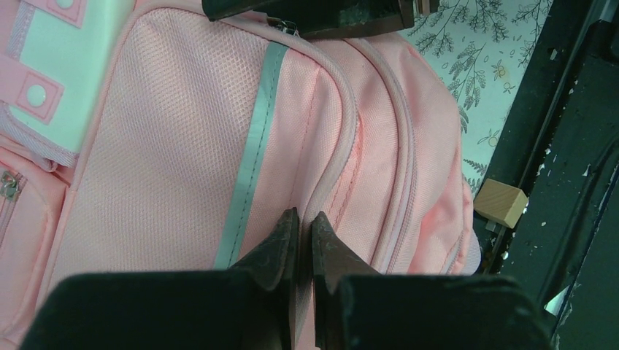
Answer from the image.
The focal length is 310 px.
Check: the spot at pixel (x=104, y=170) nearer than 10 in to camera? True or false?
true
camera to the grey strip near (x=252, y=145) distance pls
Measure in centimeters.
14.5 cm
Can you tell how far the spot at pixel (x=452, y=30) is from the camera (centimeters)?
28.5 cm
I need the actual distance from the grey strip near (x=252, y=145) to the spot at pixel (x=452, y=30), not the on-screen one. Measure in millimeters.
242 mm
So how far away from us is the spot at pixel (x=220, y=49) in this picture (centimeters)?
14.6 cm
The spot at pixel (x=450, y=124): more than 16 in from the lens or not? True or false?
false
